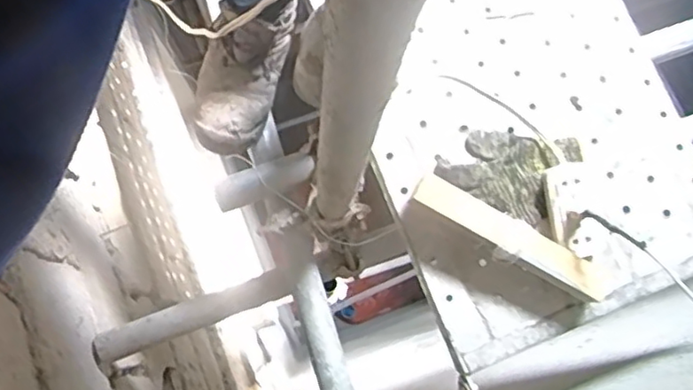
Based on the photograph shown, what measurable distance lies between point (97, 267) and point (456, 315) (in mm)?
641

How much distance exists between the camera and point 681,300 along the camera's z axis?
1.15m

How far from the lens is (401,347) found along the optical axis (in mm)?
2384

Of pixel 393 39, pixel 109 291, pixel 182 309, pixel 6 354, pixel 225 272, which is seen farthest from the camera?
pixel 225 272

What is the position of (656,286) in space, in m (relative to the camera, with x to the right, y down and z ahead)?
(0.399, 0.118, 0.812)

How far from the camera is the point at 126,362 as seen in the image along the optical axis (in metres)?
1.09

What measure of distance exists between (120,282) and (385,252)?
541mm

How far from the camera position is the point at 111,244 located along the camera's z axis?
3.954 feet

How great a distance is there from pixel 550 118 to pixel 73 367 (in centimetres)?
72.4

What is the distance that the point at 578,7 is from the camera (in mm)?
882

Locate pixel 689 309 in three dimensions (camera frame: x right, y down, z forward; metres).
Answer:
(0.618, 0.207, 1.136)

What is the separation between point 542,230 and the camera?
0.80 m

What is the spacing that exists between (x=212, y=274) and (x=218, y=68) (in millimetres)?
1031

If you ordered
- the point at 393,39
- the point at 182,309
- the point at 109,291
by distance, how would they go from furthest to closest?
the point at 109,291 → the point at 182,309 → the point at 393,39

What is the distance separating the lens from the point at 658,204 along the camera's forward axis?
84.1 cm

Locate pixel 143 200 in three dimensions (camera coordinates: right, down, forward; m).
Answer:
(-0.520, 0.015, 1.614)

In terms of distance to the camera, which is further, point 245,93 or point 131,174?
point 131,174

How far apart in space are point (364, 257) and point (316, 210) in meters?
0.14

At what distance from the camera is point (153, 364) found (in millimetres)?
1216

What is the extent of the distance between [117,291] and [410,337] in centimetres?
143.5

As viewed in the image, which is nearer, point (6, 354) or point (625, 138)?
point (6, 354)

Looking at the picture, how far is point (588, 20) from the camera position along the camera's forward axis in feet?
2.90
